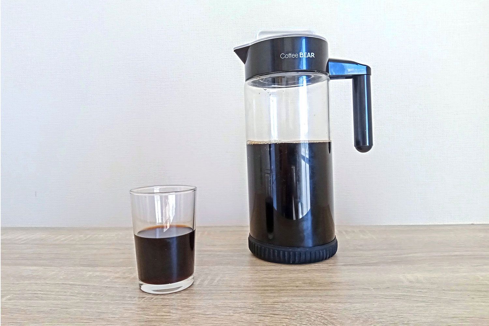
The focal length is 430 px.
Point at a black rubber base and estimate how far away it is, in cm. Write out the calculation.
Location: (292, 252)
Edges: (250, 250), (335, 253)
Apparent size = sqrt((335 - 250)^2 + (253 - 250)^2) = 85 px
True size ≈ 10.3 cm
Depth = focal length * true size / apparent size = 430 * 10.3 / 85 = 52.1 cm
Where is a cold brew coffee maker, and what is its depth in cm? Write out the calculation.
Location: (295, 143)
Edges: (291, 262), (301, 34)
Apparent size = sqrt((301 - 291)^2 + (262 - 34)^2) = 228 px
True size ≈ 28.3 cm
Depth = focal length * true size / apparent size = 430 * 28.3 / 228 = 53.4 cm
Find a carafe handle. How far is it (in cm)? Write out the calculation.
Location: (358, 98)
Edges: (348, 60), (369, 149)
Apparent size = sqrt((369 - 348)^2 + (149 - 60)^2) = 91 px
True size ≈ 11.7 cm
Depth = focal length * true size / apparent size = 430 * 11.7 / 91 = 55.3 cm
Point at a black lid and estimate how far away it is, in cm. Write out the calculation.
Location: (284, 54)
Edges: (240, 57), (327, 51)
Apparent size = sqrt((327 - 240)^2 + (57 - 51)^2) = 87 px
True size ≈ 10.3 cm
Depth = focal length * true size / apparent size = 430 * 10.3 / 87 = 50.9 cm
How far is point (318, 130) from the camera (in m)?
0.553
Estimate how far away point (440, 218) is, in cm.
74.1
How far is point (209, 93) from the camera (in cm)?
75.0
